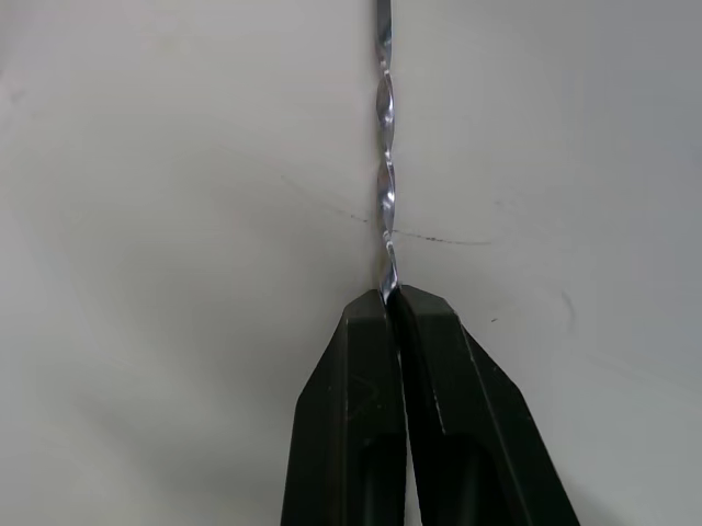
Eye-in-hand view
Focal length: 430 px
deeper of the spot at (420, 358) and the spot at (210, 232): The spot at (210, 232).
distance camera to the long spoon @ (384, 164): 4.0 inches.
depth of the spot at (329, 150): 4.1 inches.
real distance the spot at (337, 296) to the long spoon @ (384, 164): 1.3 inches.
